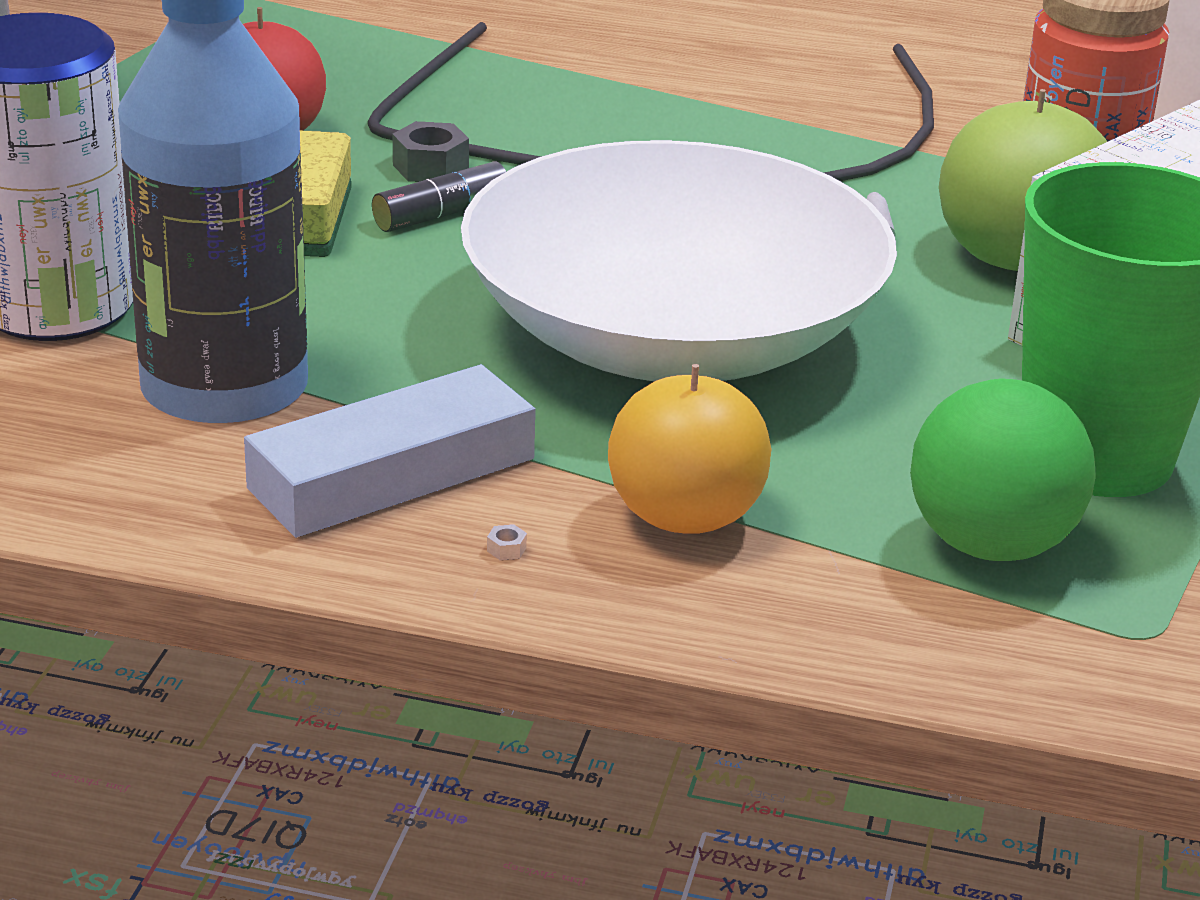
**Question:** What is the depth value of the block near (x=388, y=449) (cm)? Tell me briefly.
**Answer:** Approximately 85.9 centimetres.

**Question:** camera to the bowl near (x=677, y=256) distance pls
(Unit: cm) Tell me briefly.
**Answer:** 103.2 centimetres.

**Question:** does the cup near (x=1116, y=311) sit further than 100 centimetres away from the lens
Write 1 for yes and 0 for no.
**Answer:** 0

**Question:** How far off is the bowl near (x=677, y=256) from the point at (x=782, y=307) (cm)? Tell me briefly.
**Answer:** Straight line: 6.0 centimetres.

